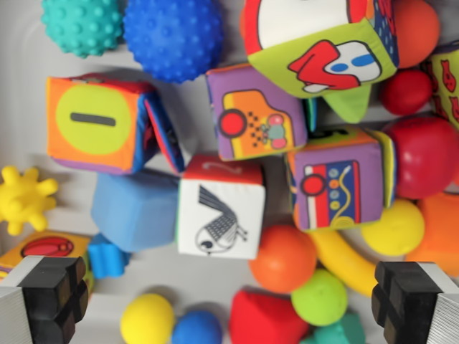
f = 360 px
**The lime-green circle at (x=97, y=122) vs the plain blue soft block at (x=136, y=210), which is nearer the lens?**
the lime-green circle

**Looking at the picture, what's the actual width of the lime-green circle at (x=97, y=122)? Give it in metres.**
0.064 metres

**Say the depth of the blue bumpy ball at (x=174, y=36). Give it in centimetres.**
29.2 centimetres

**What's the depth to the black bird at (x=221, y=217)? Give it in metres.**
0.341 metres

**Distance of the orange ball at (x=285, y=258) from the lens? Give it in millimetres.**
371 millimetres

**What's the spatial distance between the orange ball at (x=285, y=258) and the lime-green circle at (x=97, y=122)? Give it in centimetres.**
22.3 centimetres

